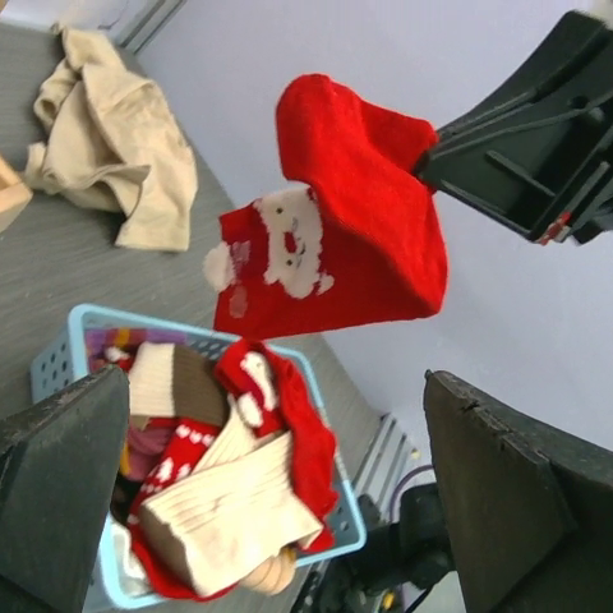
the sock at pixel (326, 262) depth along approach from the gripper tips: 0.08 m
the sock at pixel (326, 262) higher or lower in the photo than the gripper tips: higher
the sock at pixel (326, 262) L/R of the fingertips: right
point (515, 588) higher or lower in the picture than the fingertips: lower
